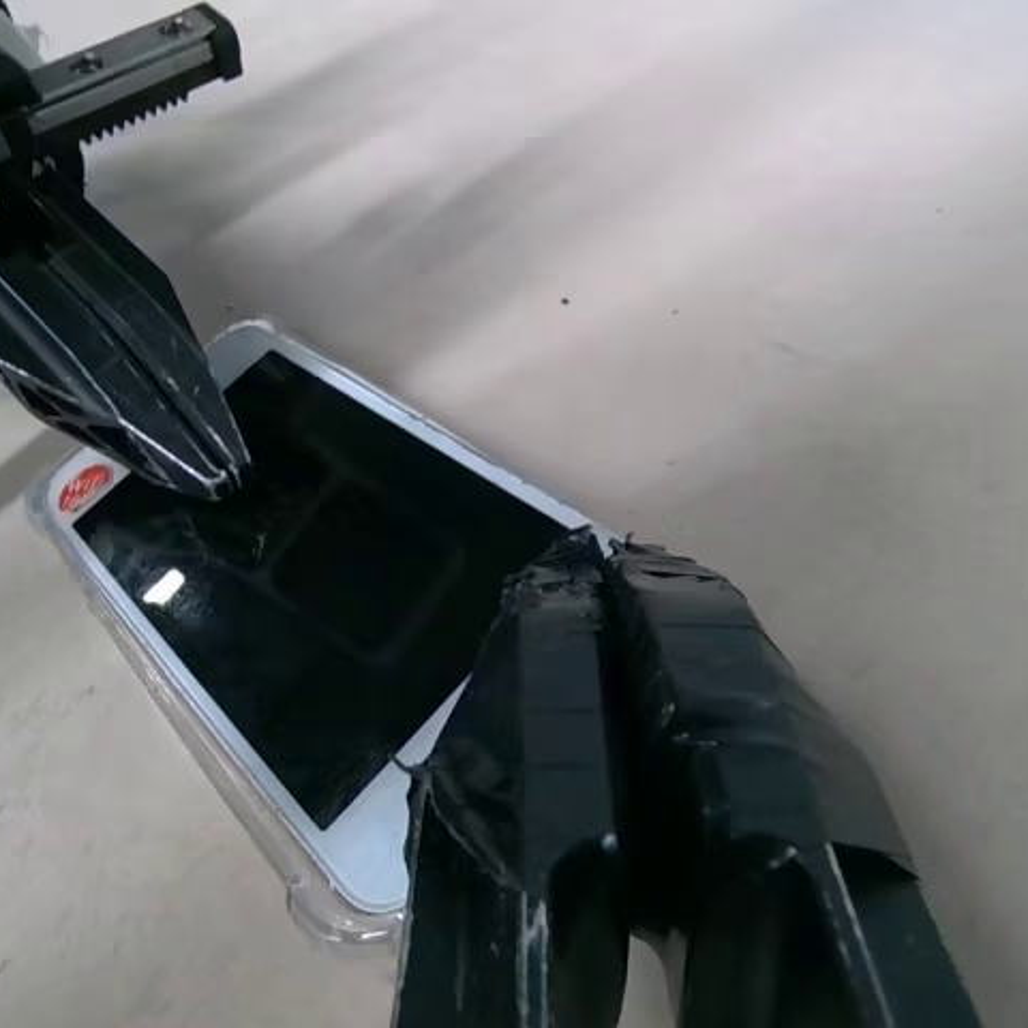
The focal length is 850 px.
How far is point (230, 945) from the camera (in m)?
0.107
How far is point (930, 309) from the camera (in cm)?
14.2
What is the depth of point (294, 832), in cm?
11.0
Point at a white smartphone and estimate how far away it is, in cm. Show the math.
Position in the image: (303, 620)
Edges: (192, 752), (405, 408)
Size in pixels = sqrt((405 - 192)^2 + (752 - 408)^2) = 405 px
Actual size ≈ 6.6 cm
Depth = focal length * actual size / size in pixels = 850 * 6.6 / 405 = 13.9 cm
